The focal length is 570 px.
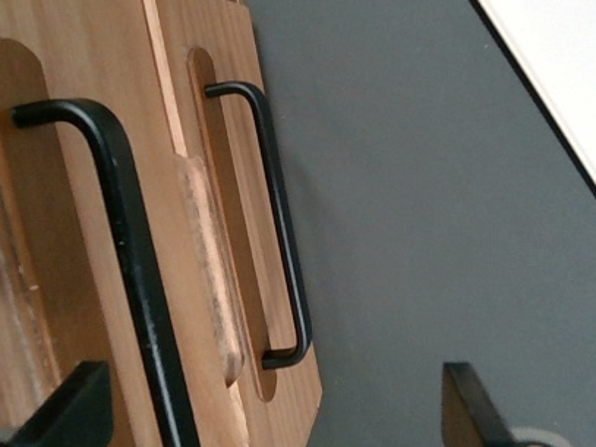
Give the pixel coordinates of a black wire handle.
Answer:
(142, 298)

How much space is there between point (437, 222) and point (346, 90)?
12.1 centimetres

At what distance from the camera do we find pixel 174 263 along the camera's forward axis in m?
0.269

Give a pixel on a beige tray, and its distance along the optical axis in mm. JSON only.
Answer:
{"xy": [592, 16], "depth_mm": 365}

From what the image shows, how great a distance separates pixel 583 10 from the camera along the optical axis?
365 mm

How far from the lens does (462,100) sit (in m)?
0.401

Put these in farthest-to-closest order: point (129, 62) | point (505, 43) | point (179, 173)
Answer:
1. point (505, 43)
2. point (179, 173)
3. point (129, 62)

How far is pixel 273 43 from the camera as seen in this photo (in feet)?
1.386

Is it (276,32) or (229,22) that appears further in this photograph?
(276,32)

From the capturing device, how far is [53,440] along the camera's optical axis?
4.62 inches

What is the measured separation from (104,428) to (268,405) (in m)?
0.217

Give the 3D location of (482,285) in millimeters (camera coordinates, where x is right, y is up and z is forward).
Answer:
(141, -46, 433)

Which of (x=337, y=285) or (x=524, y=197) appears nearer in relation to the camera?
(x=524, y=197)

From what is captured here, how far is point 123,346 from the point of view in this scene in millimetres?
213

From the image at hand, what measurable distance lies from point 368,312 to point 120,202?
32.1 centimetres

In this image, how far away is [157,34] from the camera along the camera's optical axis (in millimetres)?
271

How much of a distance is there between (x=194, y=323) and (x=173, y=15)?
15.7 centimetres

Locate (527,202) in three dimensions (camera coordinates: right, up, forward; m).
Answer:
(0.168, 0.015, 0.409)

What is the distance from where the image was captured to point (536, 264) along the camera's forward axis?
41.9 cm
